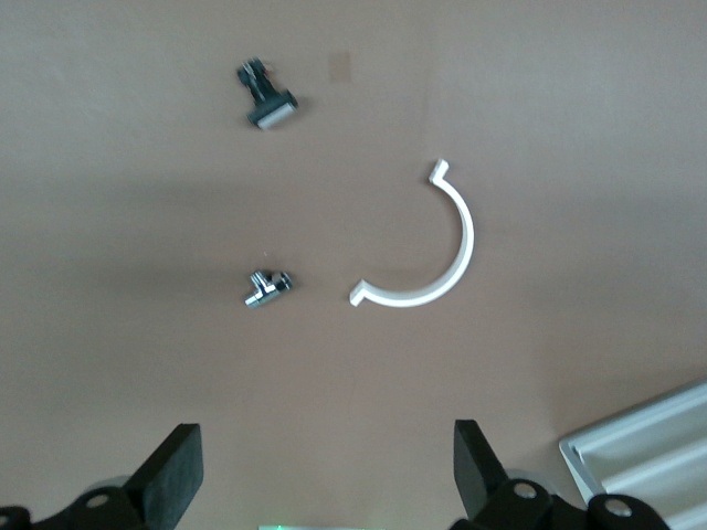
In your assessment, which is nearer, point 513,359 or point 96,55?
point 96,55

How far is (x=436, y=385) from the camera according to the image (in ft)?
1.867

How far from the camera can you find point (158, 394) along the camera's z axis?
0.567 m

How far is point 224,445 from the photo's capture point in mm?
593

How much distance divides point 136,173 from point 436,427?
0.498 m

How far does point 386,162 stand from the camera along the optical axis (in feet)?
1.578

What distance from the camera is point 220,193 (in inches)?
19.22

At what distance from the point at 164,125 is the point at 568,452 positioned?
65.2 cm

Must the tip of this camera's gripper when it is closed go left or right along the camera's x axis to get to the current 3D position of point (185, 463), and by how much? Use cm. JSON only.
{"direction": "left", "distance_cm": 4.5}

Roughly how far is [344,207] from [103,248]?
0.954 feet

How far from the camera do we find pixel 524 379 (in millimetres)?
568

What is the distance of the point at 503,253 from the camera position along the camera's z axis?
0.515m

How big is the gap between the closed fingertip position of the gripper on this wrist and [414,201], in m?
0.367

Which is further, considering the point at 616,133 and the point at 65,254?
the point at 65,254

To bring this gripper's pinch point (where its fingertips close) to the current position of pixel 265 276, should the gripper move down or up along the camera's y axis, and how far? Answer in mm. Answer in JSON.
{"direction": "up", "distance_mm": 54}

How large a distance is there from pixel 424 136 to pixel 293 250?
0.199 meters

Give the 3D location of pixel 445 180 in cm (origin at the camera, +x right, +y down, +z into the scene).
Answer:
(10.1, -10.2, 48.8)

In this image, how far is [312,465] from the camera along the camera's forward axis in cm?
60.6

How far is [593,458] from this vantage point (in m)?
0.572

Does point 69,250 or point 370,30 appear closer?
point 370,30

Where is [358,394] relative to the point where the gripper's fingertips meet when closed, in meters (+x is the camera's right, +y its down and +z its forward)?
(0.012, 0.105, 0.407)

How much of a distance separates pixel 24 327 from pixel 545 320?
0.657 m

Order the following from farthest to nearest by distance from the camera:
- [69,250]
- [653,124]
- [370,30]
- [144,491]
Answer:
[69,250]
[653,124]
[370,30]
[144,491]

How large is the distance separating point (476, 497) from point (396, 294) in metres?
0.403

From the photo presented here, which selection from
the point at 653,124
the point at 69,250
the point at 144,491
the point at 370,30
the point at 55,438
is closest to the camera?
the point at 144,491

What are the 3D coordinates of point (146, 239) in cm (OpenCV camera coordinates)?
(-24.8, -3.6, 50.3)

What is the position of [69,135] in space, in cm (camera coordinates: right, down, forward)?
(-31.7, -14.8, 46.6)
